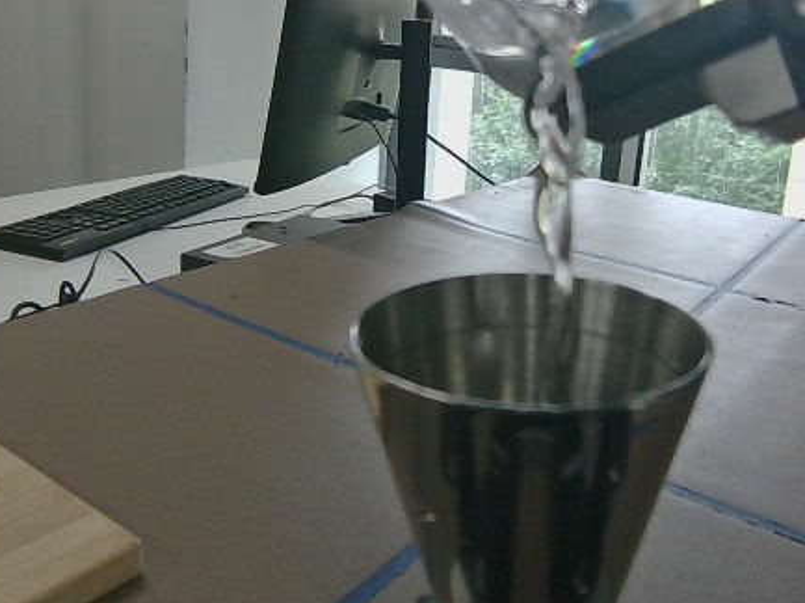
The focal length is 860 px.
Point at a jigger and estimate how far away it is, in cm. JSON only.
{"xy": [534, 419], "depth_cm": 9.8}
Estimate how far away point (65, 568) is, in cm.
37.2
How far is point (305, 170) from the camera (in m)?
1.05
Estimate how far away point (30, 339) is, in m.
0.63
